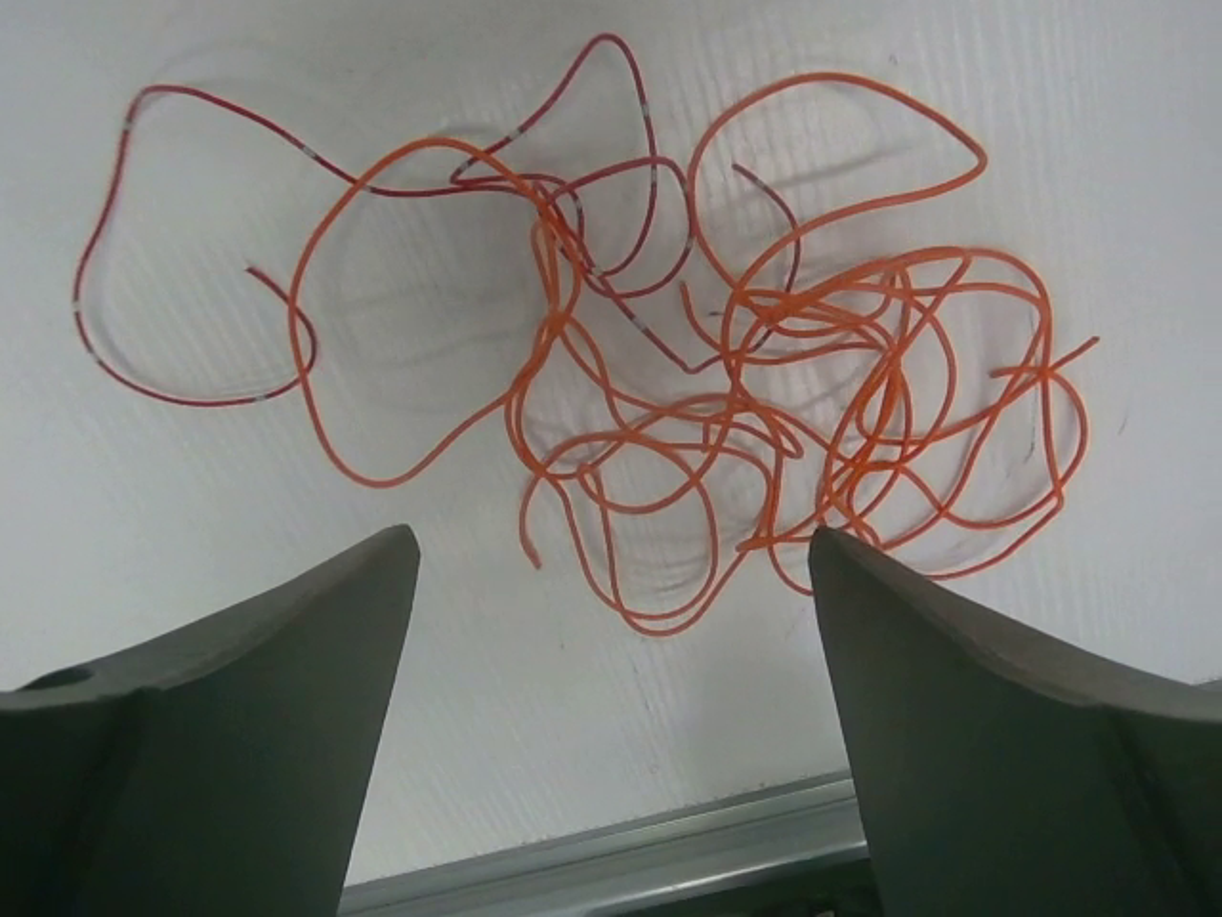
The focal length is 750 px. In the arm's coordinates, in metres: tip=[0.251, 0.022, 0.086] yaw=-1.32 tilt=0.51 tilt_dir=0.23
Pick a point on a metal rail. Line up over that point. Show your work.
Metal rail: pixel (631, 860)
Spot straight below the gripper: (606, 434)
Error right in the picture: about 0.008 m
Error up in the picture: about -0.186 m
Picture right, in the arm's axes = (cos(yaw), sin(yaw)) = (cos(-1.32), sin(-1.32)) = (0.248, -0.969)
Picture up, in the arm's axes = (-sin(yaw), cos(yaw)) = (0.969, 0.248)
Move = error right * picture right + error up * picture up = 0.008 * (0.248, -0.969) + (-0.186) * (0.969, 0.248) = (-0.178, -0.054) m
New position = tip + move = (0.251, 0.022) + (-0.178, -0.054) = (0.073, -0.032) m
Distance to move = sqrt((-0.178)^2 + (-0.054)^2) = 0.186 m
Lined up before the move (within 0.02 m)? 0.186 >= 0.02, so no
